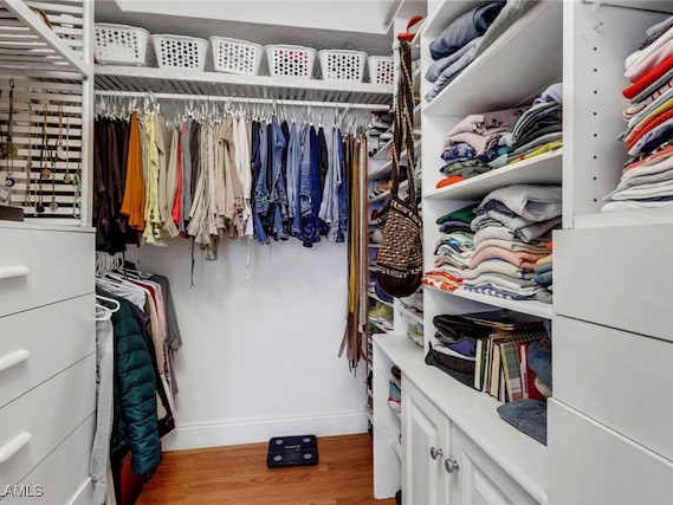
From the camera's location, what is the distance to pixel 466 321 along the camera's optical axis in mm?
1143

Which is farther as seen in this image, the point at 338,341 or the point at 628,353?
the point at 338,341

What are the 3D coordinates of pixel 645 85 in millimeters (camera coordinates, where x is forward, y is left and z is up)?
(506, -464, 251)

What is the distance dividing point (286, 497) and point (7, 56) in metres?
2.06

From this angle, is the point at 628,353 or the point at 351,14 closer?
the point at 628,353

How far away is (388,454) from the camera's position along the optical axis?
5.30 ft

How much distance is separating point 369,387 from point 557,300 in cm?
165

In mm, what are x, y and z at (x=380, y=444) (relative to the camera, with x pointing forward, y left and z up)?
(1605, -207, -906)

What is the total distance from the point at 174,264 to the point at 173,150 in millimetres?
682

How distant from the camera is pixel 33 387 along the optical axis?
914mm

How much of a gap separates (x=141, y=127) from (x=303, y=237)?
924 millimetres

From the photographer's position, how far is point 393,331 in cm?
172

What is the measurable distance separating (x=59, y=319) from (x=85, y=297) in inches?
6.6

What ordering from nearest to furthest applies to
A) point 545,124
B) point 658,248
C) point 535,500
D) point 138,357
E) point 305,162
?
point 658,248 → point 535,500 → point 545,124 → point 138,357 → point 305,162

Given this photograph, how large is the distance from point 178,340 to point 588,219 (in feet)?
6.50

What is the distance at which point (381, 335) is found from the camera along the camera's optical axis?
167cm

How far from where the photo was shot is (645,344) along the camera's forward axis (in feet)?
1.33

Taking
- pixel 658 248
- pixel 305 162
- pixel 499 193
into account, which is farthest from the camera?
pixel 305 162

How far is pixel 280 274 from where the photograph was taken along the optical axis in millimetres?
2115

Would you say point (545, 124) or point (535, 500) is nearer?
point (535, 500)

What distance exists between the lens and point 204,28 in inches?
66.0

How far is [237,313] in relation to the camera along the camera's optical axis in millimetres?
2090

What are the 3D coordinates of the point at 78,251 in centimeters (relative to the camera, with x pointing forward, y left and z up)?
(113, 86, 0)
